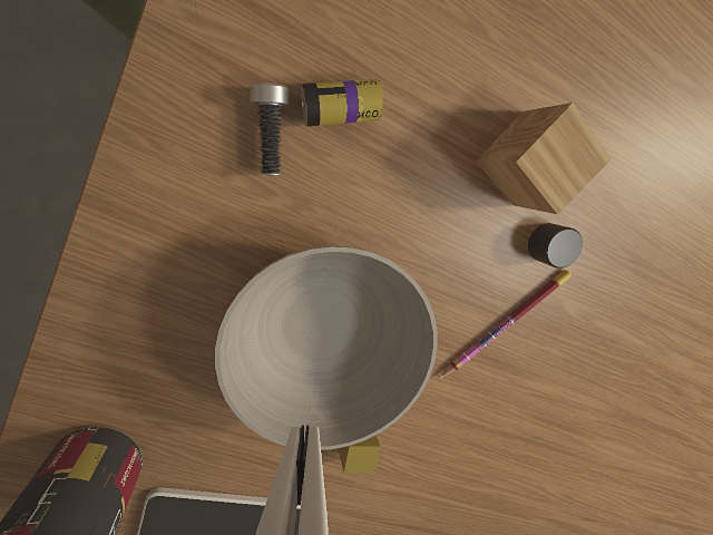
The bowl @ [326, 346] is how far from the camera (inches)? The depth is 12.3 inches.
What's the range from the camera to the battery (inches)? Roughly 9.5 inches from the viewpoint.
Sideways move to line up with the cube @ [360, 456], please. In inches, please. 1.4 inches to the right, approximately.
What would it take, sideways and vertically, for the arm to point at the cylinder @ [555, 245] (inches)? Just 7.4 inches to the right and 2.8 inches up.
